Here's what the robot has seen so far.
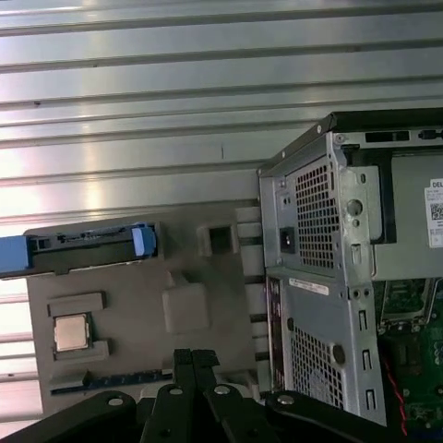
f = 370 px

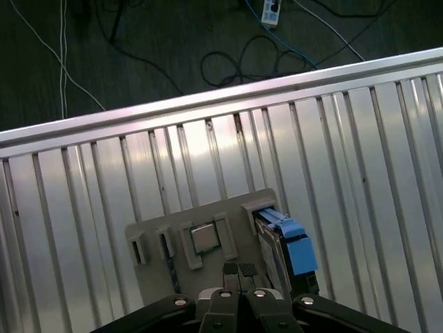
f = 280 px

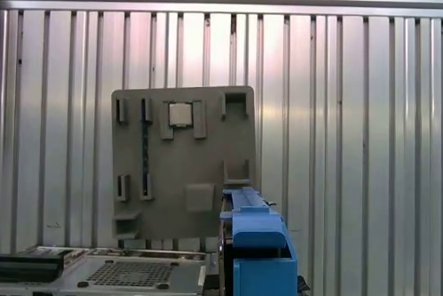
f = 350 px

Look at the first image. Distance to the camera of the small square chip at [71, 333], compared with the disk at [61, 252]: farther.
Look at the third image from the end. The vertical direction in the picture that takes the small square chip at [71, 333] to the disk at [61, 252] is up.
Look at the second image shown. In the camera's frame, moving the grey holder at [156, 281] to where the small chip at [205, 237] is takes 7 centimeters right, 6 centimeters up and 0 centimeters back.
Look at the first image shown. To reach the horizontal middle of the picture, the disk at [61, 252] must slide right.
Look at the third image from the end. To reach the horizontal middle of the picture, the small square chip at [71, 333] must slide right.
